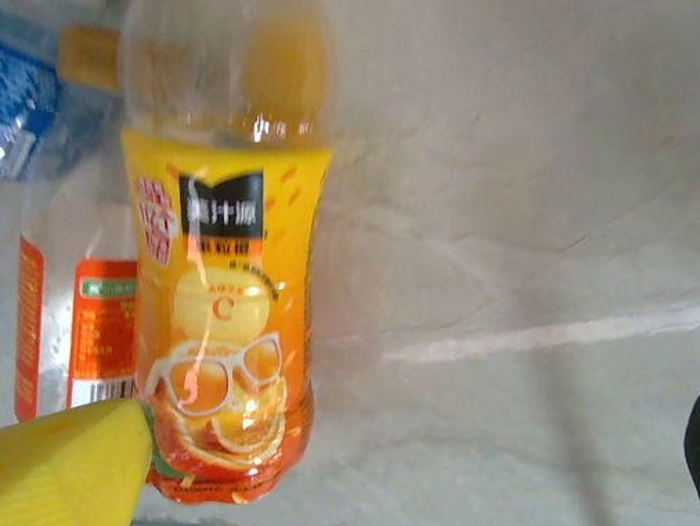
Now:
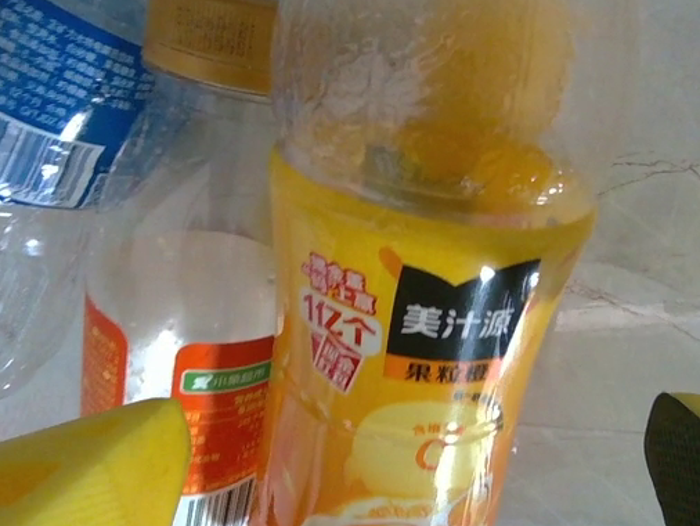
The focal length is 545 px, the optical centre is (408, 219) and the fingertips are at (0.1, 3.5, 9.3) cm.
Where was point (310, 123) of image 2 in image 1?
[139, 98]
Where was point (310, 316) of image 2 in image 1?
[143, 218]
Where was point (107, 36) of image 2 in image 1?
[35, 61]
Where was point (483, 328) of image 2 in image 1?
[237, 214]
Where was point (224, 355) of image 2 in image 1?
[110, 269]
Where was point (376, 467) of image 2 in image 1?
[189, 318]
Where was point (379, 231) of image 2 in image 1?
[167, 152]
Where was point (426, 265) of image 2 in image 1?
[193, 171]
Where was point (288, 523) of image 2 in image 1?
[144, 372]
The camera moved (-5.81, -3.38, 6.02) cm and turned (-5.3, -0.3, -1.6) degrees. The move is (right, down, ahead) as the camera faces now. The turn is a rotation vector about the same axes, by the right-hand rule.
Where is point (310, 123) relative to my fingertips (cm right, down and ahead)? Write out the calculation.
Same point in image 1: (139, 98)
Lens distortion: small
With the camera's turn undone = (139, 98) rotated by (5.3, 0.3, 1.6) degrees = (140, 37)
Parallax in x = 140 - 310 = -170 px
Pixels from centre = 140 - 408 = -268 px
Depth = (focal length * move right - pixels from centre * move ahead) / parallax = (545 * (-5.81) - (-268) * 6.02) / (-170) = (-3166.45 - (-1613.36)) / (-170) = -1553.09 / (-170) = 9.1 cm
Right of the camera = (x - centre x) * depth / focal length = (310 - 408) * 9.1 / 545 = -1.6 cm
Down from the camera = (y - centre y) * depth / focal length = (123 - 219) * 9.1 / 545 = -1.6 cm
Offset = (right, down, depth) - fingertips = (-1.6, -1.6, 9.1) - (0.1, 3.5, 9.3) = (-1.7, -5.1, -0.2) cm
Would closing now pinch that exact spot? no
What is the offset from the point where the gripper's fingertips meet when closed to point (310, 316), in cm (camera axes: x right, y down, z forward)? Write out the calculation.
Same point in image 1: (143, 218)
Lens distortion: small
With the camera's turn undone = (143, 218) rotated by (5.3, 0.3, 1.6) degrees = (146, 160)
Parallax in x = 146 - 310 = -164 px
Pixels from centre = 146 - 408 = -262 px
Depth = (focal length * move right - pixels from centre * move ahead) / parallax = (545 * (-5.81) - (-262) * 6.02) / (-164) = (-3166.45 - (-1577.24)) / (-164) = -1589.21 / (-164) = 9.7 cm
Right of the camera = (x - centre x) * depth / focal length = (310 - 408) * 9.7 / 545 = -1.7 cm
Down from the camera = (y - centre y) * depth / focal length = (316 - 219) * 9.7 / 545 = 1.7 cm
Offset = (right, down, depth) - fingertips = (-1.7, 1.7, 9.7) - (0.1, 3.5, 9.3) = (-1.8, -1.8, 0.4) cm
Would closing now pinch that exact spot? maybe
